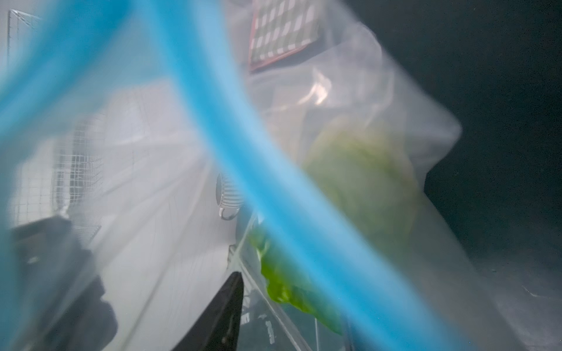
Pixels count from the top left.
What is the depth value of the spot at pixel (364, 320)? 19.1 cm.
How far does the camera sit from the spot at pixel (460, 267)? 16.3 cm.
Which sits in front relative to the camera, the spot at pixel (470, 118) or the spot at pixel (520, 266)? The spot at pixel (520, 266).
The spot at pixel (502, 204) is how far from the camera? 14.5 cm.
What's the as-the-crow-flies distance from the spot at pixel (502, 204) to the spot at pixel (364, 320)? 14.7 cm.
Is it more than 36 cm from the camera to the spot at pixel (490, 75)? Nope.
What's the distance from my viewpoint to the spot at pixel (483, 284)? 15.2 cm.
